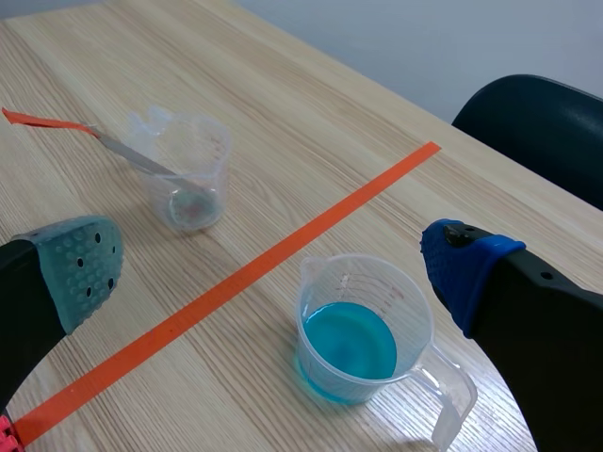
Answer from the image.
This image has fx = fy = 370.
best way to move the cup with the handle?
Grip the handle, keep it upright.
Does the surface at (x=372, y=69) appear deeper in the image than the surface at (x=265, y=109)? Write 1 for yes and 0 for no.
1
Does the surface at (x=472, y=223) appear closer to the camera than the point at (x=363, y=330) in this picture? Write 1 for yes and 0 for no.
0
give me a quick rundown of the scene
Two clear plastic cups sit on a light wood-grain table, on either side of a strip of orange tape. The nearer one has a handle and holds blue liquid, while the other has a metal utensil with an orange-wrapped end leaning in it. Black gripper fingers with teal and blue tips show at the sides, and there's a dark chair behind the table.
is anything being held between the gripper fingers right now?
No, nothing's gripped.
